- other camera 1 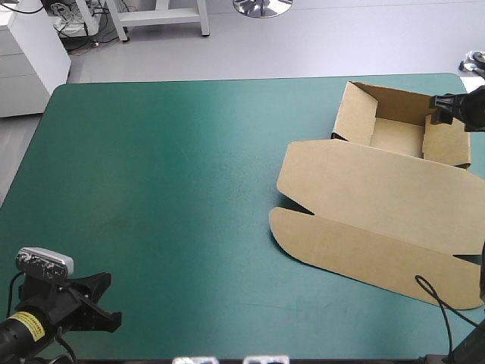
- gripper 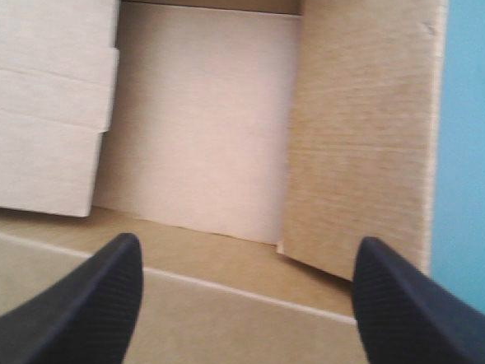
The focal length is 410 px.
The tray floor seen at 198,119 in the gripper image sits 32.3 centimeters from the camera.
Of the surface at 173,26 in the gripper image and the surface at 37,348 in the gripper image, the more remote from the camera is the surface at 173,26 in the gripper image.
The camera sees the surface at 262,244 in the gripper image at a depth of 31.2 centimeters.
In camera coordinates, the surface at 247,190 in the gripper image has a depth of 31.5 centimeters.
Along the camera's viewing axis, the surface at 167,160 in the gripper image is 32.8 centimeters out.
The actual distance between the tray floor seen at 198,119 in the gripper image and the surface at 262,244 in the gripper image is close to 11.0 centimeters.
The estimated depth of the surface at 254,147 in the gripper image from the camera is 31.4 centimeters.
